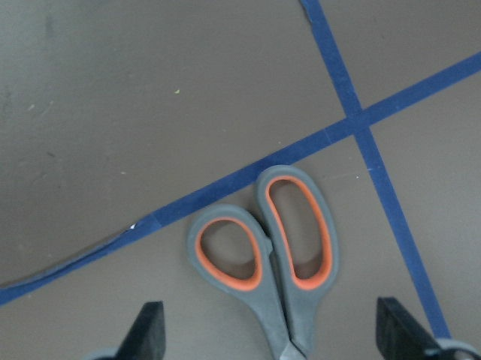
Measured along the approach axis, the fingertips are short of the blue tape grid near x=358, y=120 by 1.6in.
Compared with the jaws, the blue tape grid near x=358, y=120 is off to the right.
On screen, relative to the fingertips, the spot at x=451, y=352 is lower.
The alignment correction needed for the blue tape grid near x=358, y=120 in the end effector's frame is 2.0in right and 3.4in up.
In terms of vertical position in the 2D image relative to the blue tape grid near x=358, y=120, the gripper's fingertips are further down.
